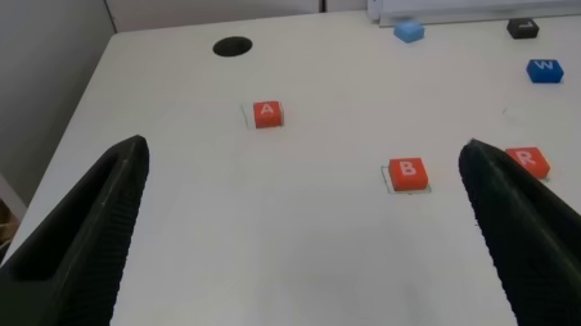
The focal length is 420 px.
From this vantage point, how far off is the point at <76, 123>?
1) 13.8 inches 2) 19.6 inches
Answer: 2) 19.6 inches
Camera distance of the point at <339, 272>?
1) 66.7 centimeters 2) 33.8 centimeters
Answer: 2) 33.8 centimeters
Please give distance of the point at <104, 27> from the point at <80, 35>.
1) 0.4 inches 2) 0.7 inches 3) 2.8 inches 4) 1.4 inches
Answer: 3) 2.8 inches
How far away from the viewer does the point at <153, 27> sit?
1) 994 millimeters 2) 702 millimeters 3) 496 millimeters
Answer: 2) 702 millimeters
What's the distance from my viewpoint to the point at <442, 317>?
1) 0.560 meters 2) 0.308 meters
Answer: 2) 0.308 meters
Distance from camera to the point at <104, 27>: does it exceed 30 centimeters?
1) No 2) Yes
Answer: 2) Yes
